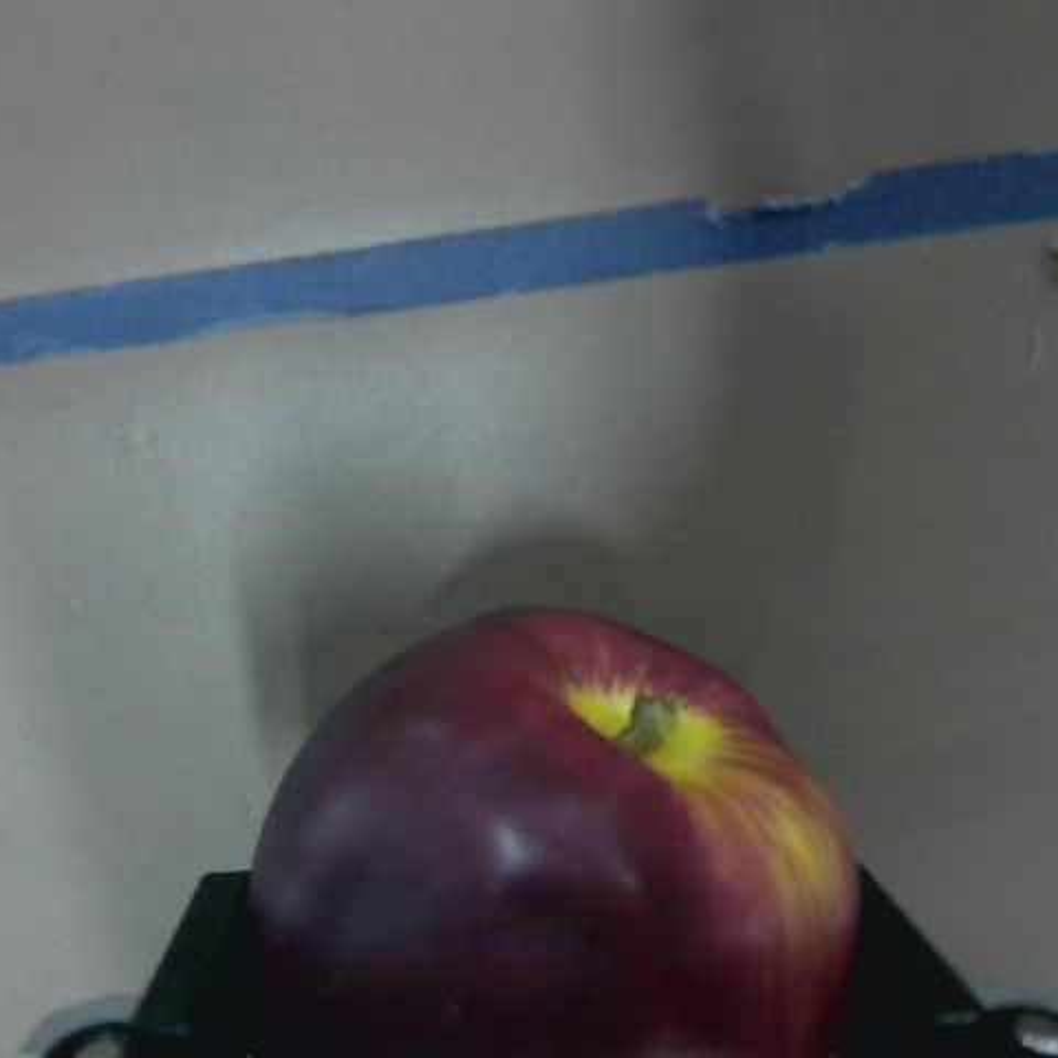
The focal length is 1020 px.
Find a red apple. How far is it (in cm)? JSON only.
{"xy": [545, 843], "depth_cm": 13.4}
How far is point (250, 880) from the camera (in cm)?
14.4
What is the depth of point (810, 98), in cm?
14.6
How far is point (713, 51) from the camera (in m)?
0.15
